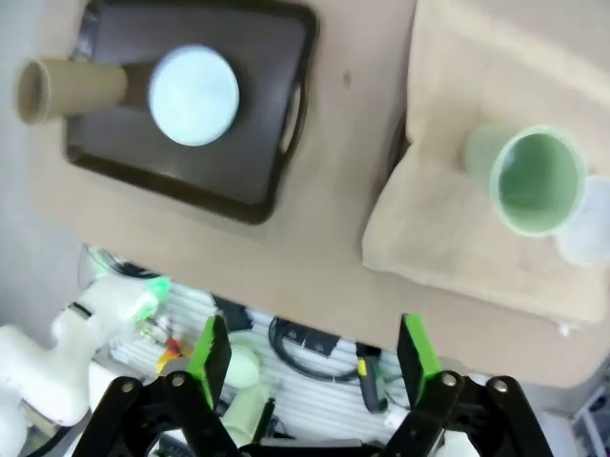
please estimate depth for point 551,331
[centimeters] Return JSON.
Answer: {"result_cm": 44.7}
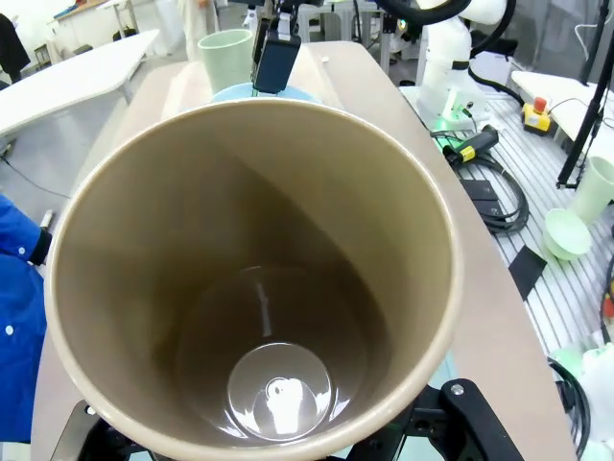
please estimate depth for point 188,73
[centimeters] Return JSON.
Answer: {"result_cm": 74.4}
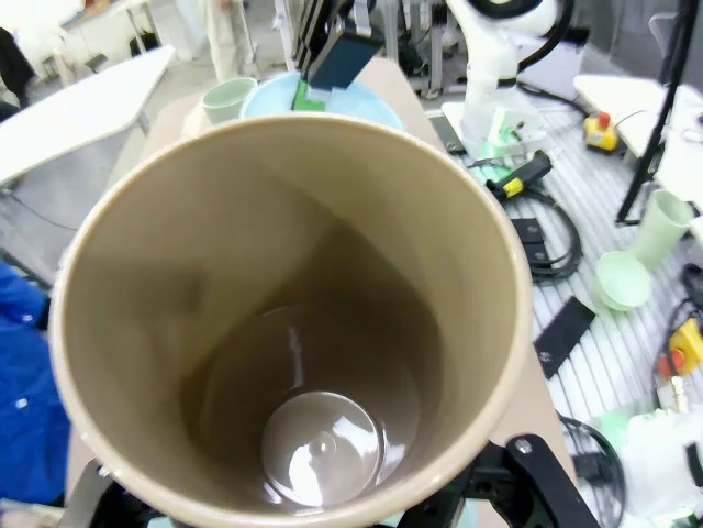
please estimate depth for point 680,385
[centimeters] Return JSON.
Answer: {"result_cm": 42.5}
